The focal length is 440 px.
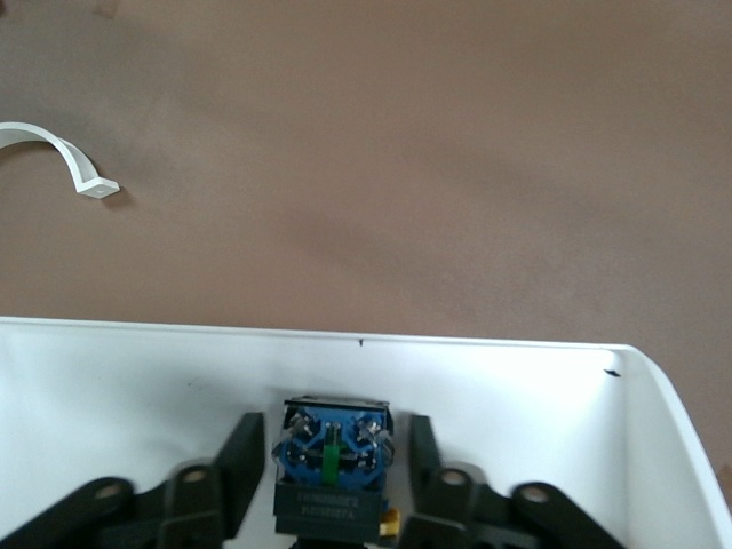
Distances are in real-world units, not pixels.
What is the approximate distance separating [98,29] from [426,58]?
326 millimetres

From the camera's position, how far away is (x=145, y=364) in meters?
0.17

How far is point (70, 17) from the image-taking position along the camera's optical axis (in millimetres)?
440

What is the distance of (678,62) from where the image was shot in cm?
38.2

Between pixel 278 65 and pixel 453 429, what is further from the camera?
pixel 278 65

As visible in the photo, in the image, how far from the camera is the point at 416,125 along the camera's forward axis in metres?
0.40

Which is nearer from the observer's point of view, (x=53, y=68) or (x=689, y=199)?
(x=689, y=199)

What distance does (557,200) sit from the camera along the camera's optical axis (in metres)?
0.38

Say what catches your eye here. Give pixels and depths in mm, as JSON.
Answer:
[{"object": "button", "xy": [332, 463], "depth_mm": 139}]

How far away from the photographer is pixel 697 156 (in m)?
0.37

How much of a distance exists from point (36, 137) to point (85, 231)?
0.333ft

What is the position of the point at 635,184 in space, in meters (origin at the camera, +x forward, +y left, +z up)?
(0.373, -0.226, 0.078)

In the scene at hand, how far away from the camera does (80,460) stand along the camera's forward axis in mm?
180

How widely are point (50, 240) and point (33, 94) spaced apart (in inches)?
5.94

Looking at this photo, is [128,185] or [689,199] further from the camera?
[128,185]

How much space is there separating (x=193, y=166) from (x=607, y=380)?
14.96 inches

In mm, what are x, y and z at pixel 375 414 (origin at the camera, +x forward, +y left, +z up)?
(145, -2, -45)

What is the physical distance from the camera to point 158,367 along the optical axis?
0.571ft
